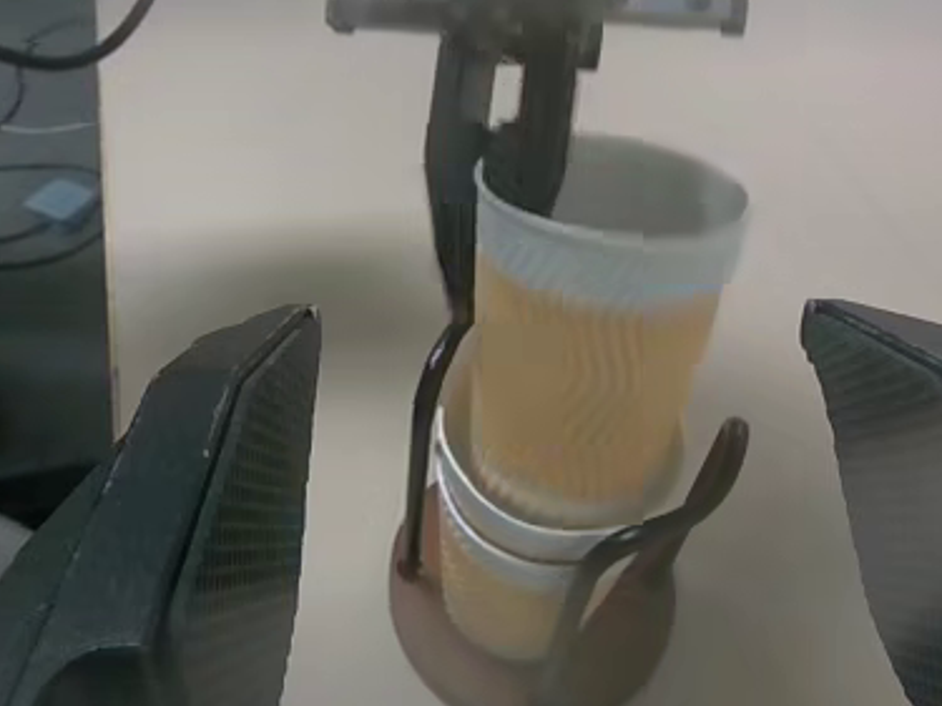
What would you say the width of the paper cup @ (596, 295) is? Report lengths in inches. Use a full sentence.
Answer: The paper cup @ (596, 295) measures 2.2 in across.
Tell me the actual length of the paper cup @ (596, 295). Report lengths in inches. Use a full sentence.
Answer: The longest side of the paper cup @ (596, 295) is approximately 4.0 in.
